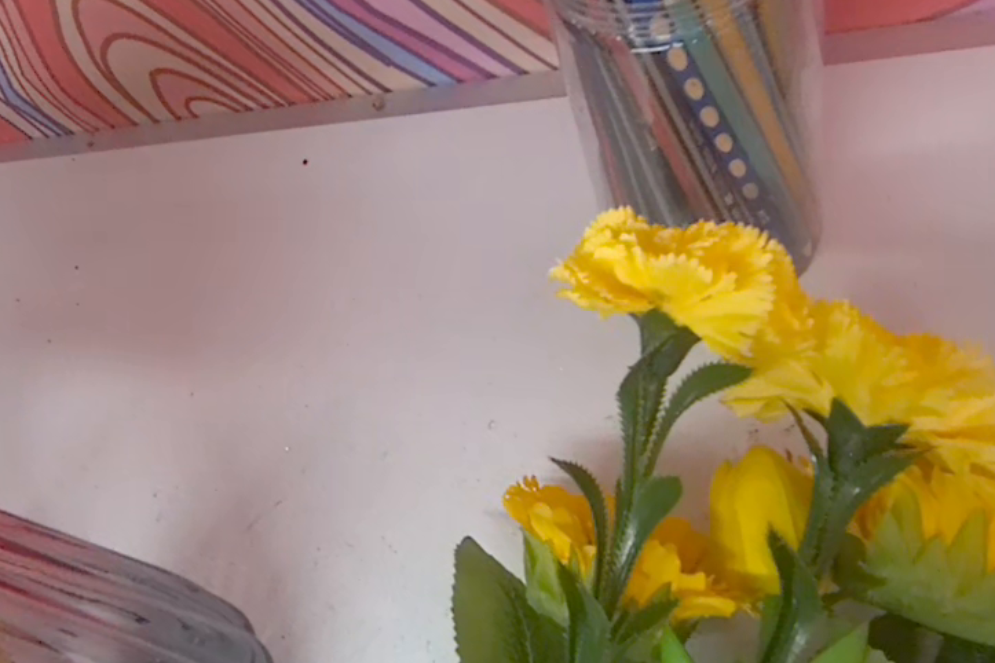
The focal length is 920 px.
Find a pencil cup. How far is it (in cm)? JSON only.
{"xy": [686, 70], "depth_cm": 29.2}
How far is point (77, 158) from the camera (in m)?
0.62
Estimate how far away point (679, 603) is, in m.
0.28
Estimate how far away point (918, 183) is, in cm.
37.8
